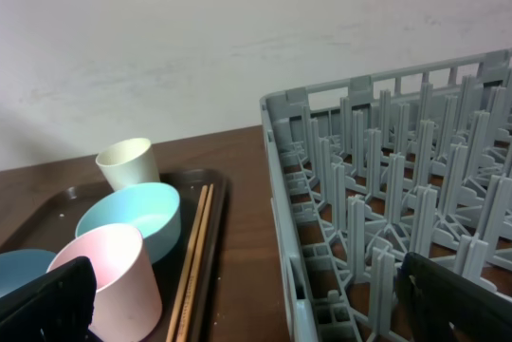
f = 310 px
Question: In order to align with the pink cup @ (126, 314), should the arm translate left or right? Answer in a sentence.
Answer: With respect to the fingers, the pink cup @ (126, 314) is located on the left.

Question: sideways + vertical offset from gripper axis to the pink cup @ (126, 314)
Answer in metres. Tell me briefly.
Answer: Go 0.086 m left and 0.122 m down.

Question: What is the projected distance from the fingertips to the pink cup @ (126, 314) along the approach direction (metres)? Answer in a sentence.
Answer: The forward distance from the fingertips along the gripper's pointing direction to the pink cup @ (126, 314) is 0.090 m.

